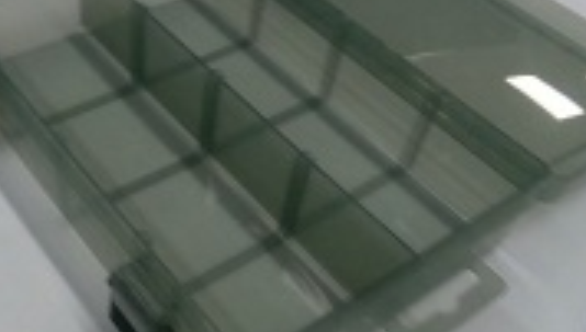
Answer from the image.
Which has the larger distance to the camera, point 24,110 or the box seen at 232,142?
The box seen at 232,142.

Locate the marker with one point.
I can't answer that: there isn't a marker in the photo.

